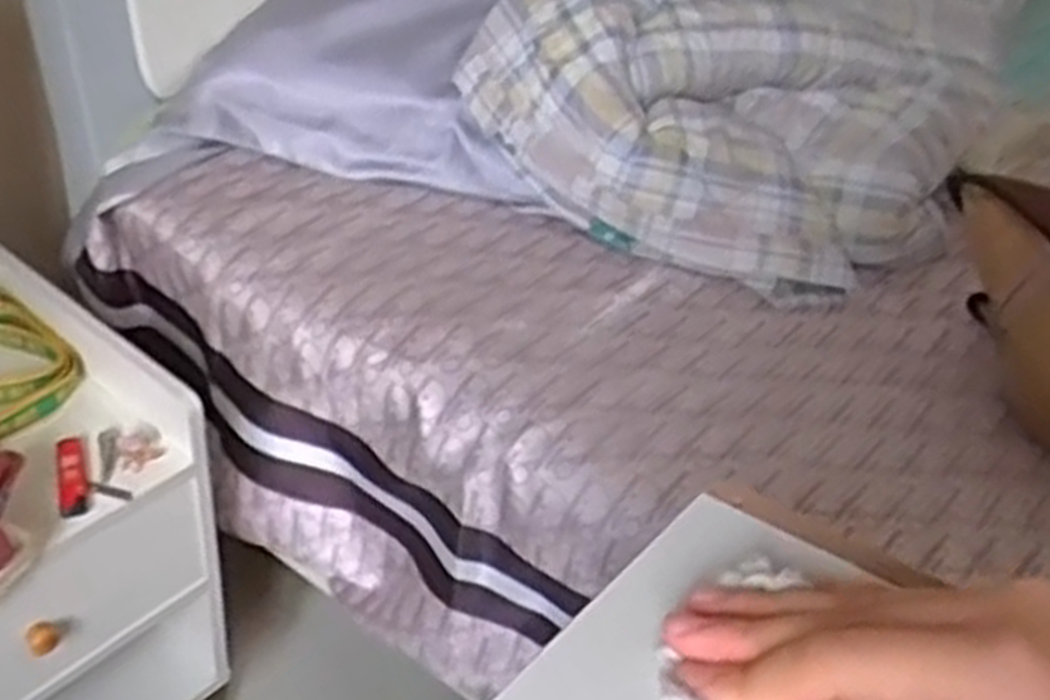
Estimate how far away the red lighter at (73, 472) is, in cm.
87.9
